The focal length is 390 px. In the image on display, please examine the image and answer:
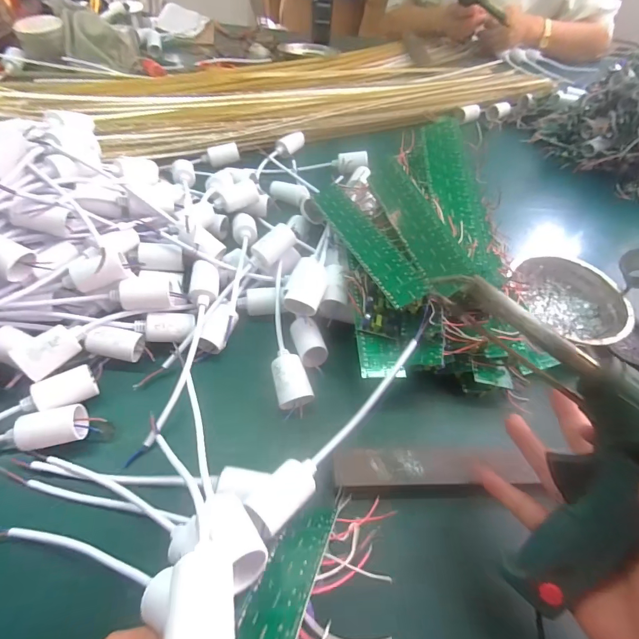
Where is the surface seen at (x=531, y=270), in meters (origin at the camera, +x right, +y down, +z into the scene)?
(0.248, -0.057, 0.455)

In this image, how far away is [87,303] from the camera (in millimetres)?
362

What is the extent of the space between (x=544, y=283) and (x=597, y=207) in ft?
0.908

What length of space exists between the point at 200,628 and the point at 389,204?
1.185 ft

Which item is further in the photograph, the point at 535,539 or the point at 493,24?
the point at 493,24

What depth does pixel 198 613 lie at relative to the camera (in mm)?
166

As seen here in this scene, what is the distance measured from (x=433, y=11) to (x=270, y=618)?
1.157m

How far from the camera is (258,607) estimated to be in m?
0.196

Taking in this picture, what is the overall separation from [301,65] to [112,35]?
345 mm

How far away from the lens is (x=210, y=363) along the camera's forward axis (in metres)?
0.388

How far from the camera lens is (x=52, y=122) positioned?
40.0cm

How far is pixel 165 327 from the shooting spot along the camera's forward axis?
0.363 meters

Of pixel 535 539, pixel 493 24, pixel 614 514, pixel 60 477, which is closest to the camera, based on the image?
pixel 614 514

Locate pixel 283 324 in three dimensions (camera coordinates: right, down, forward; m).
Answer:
(-0.036, 0.005, 0.384)

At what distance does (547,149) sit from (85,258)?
710 mm

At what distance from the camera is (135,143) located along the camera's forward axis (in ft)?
1.756

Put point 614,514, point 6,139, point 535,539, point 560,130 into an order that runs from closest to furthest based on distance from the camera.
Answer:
point 614,514, point 535,539, point 6,139, point 560,130

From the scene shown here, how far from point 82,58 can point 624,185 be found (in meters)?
0.937

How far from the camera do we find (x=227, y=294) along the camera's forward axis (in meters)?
0.388

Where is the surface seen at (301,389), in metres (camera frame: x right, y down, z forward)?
(-0.016, 0.062, 0.343)

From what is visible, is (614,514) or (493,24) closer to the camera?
(614,514)

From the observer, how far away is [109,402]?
1.121 feet
